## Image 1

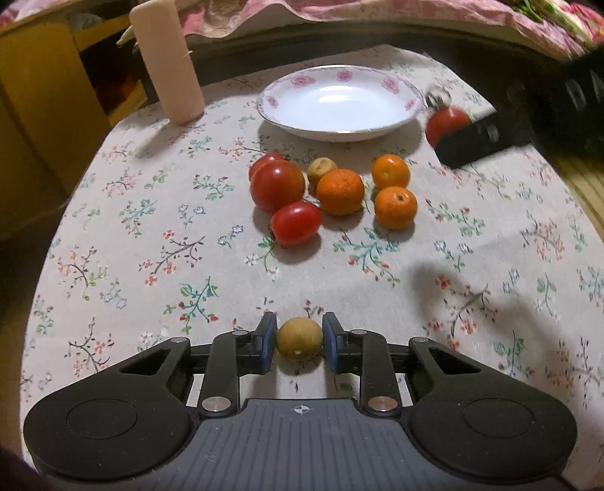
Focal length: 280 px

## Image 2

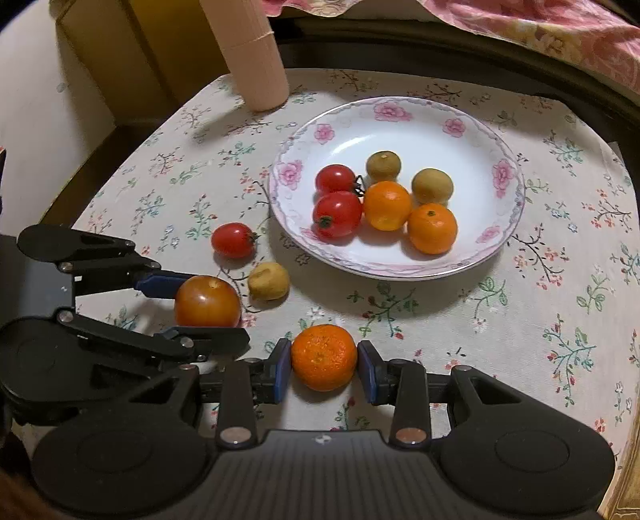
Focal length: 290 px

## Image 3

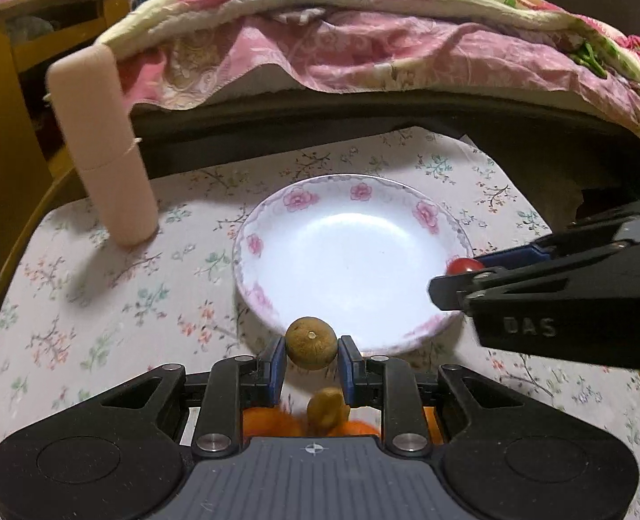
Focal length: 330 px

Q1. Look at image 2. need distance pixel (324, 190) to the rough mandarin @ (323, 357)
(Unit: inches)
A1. 4.7 inches.

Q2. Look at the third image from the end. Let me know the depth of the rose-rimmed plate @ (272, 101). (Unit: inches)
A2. 11.3 inches.

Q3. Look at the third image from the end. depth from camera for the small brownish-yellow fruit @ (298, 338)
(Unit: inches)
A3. 5.5 inches.

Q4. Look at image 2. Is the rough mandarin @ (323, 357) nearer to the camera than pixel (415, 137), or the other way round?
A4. The rough mandarin @ (323, 357).

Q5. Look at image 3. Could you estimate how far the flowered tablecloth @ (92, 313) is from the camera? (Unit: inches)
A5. 8.9 inches.

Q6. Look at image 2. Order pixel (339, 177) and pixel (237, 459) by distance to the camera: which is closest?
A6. Pixel (237, 459).

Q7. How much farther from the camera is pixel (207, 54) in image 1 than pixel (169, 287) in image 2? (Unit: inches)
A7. 6.8 inches.

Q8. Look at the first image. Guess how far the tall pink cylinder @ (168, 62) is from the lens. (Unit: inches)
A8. 10.0 inches.

